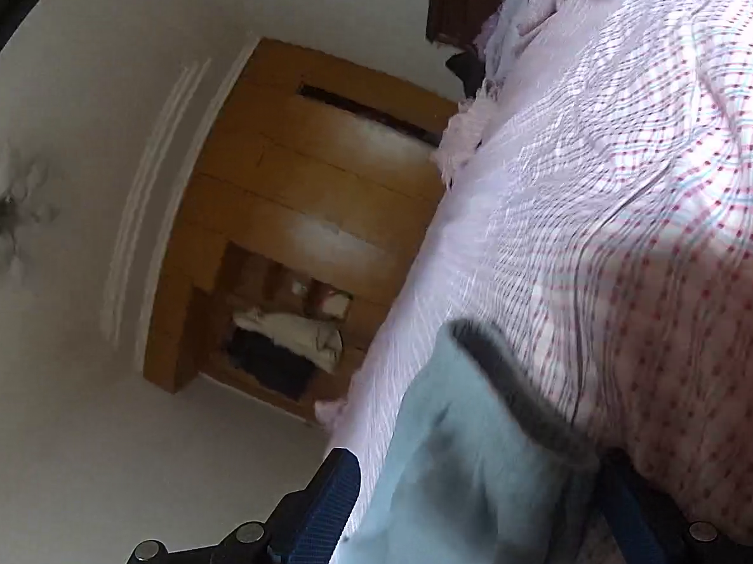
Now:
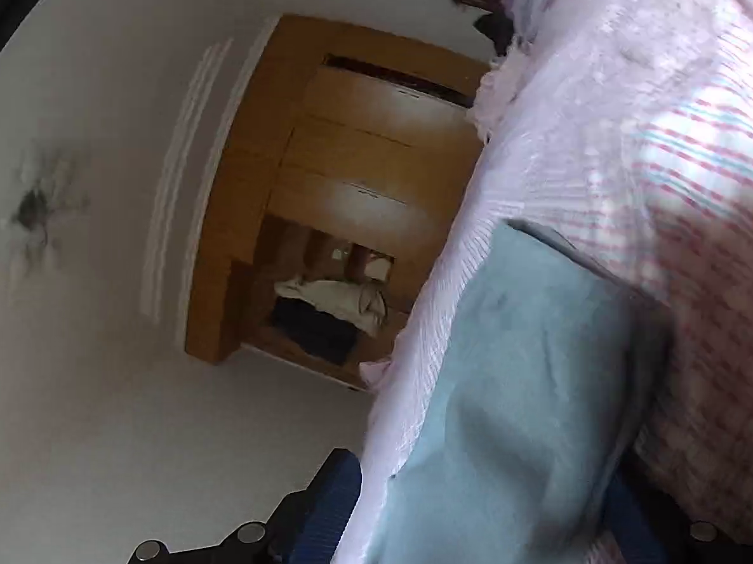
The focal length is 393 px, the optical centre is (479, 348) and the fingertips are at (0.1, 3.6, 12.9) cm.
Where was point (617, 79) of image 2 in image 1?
[574, 161]
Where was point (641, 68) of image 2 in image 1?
[597, 155]
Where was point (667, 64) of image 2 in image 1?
[624, 158]
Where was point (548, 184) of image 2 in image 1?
[500, 264]
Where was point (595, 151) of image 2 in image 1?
[548, 238]
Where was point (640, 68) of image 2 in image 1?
[597, 155]
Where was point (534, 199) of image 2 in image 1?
[485, 279]
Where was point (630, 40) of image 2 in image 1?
[591, 118]
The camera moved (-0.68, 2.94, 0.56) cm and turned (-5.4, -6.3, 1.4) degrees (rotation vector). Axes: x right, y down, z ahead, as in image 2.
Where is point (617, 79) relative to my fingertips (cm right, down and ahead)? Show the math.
Same point in image 1: (574, 161)
Lens distortion: too large to triangulate
Depth by eye ≈ 18.5 cm
Right of the camera ≈ 8.4 cm
Down from the camera ≈ -16.2 cm
Offset = (right, down, depth) − fingertips = (8.4, -16.2, 18.5) − (0.1, 3.6, 12.9) = (8.3, -19.8, 5.6) cm
Between the fingers? no
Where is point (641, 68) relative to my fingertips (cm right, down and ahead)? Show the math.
Same point in image 1: (597, 155)
Lens distortion: too large to triangulate
Depth by eye ≈ 15.5 cm
Right of the camera ≈ 8.6 cm
Down from the camera ≈ -14.9 cm
Offset = (right, down, depth) − fingertips = (8.6, -14.9, 15.5) − (0.1, 3.6, 12.9) = (8.5, -18.5, 2.6) cm
Between the fingers? no
